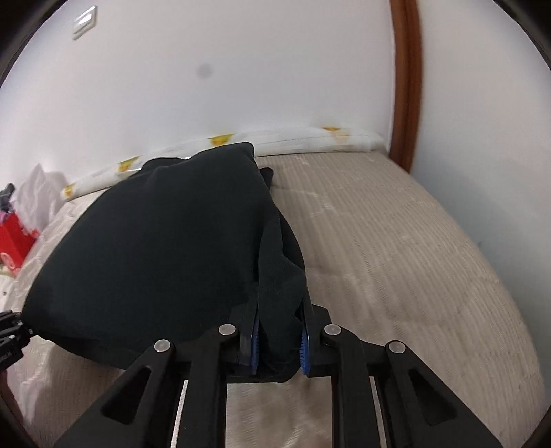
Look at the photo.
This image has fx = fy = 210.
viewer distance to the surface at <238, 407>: 12 cm
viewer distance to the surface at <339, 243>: 23 cm
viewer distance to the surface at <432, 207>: 25 cm
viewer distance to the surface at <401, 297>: 17 cm
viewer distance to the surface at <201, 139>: 42 cm
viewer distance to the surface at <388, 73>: 36 cm
